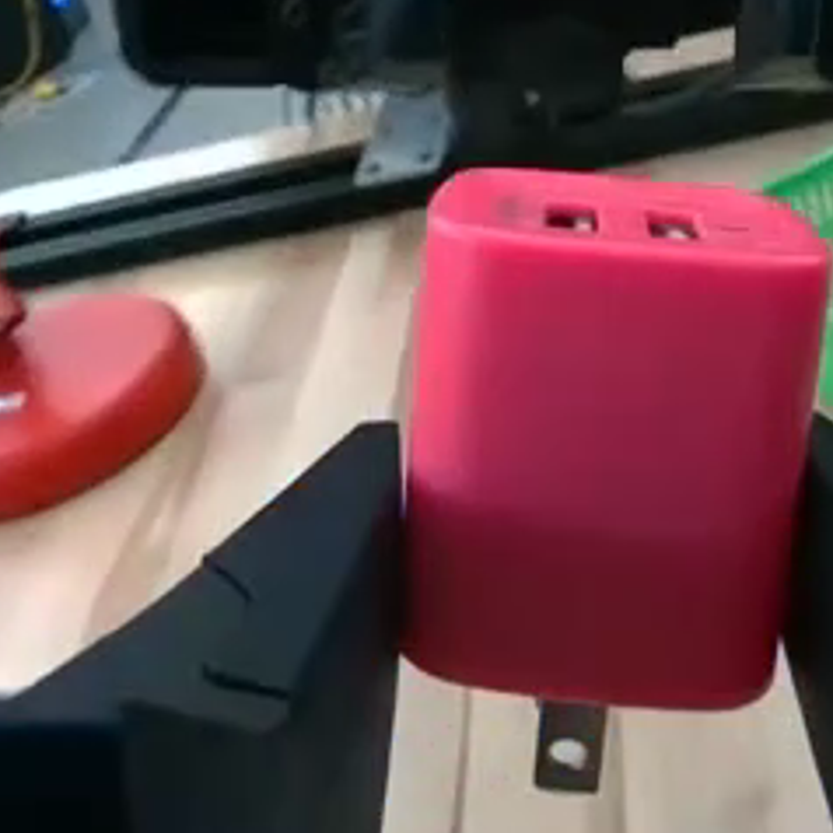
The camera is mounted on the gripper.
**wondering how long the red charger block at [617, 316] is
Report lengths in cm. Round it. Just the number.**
4

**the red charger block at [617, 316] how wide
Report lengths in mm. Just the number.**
31

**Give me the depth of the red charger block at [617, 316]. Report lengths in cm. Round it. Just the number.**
9

